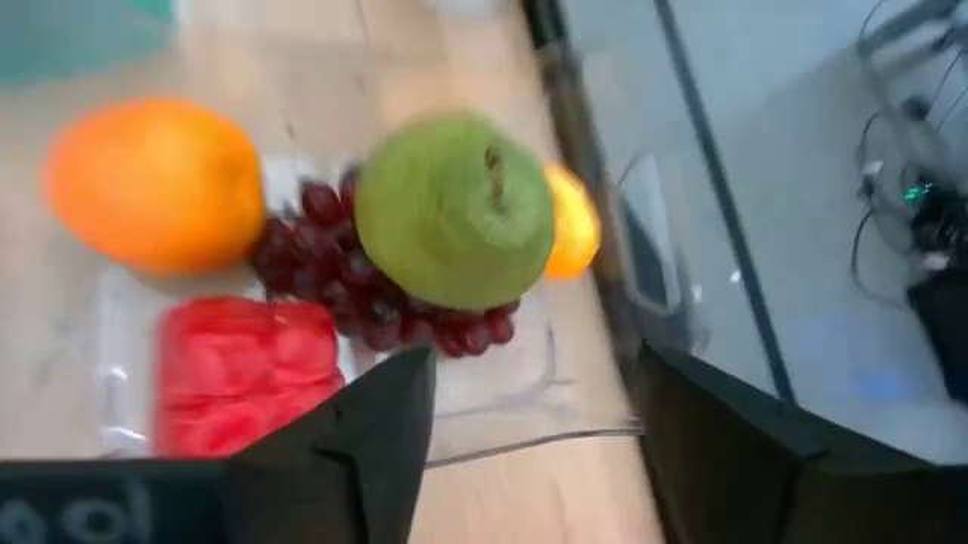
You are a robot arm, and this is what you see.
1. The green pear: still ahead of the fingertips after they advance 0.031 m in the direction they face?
Yes
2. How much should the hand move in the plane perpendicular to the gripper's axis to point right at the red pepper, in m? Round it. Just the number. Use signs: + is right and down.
-0.09, 0.03
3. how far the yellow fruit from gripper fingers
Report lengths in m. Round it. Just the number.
0.13
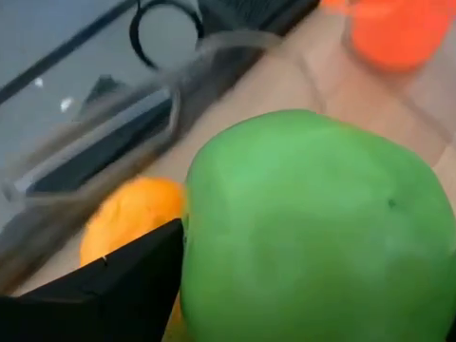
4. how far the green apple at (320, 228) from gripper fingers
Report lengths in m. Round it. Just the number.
0.04
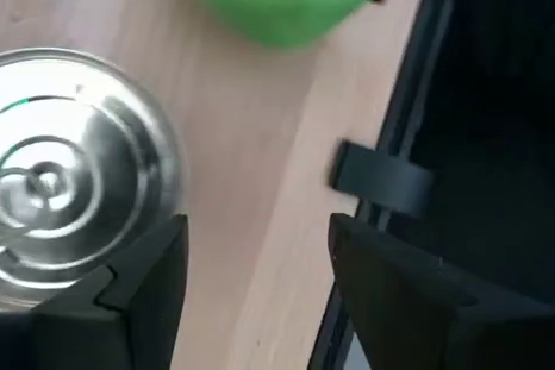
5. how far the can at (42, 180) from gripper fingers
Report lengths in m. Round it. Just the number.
0.07
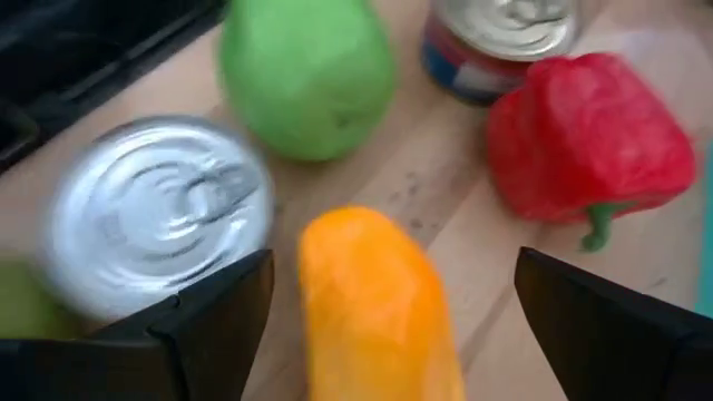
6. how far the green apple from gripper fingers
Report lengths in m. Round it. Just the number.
0.08
